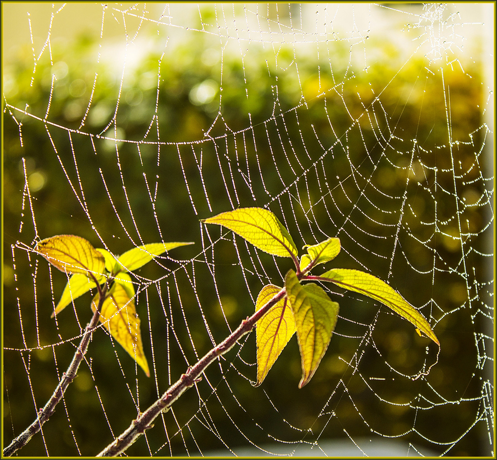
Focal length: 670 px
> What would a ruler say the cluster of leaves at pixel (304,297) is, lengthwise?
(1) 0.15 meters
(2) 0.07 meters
(1)
